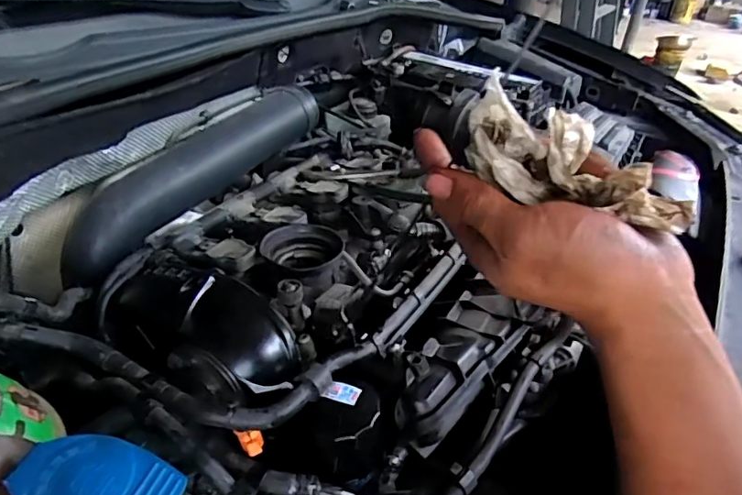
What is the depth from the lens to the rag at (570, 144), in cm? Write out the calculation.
Edges: (468, 117), (687, 230)
True size across the view ≈ 11.1 cm
Size in the image = √((687 - 468)² + (230 - 117)²) = 246 px
Focal length ≈ 550 px
Depth = focal length · true size / size in the image = 550 · 11.1 / 246 = 24.8 cm
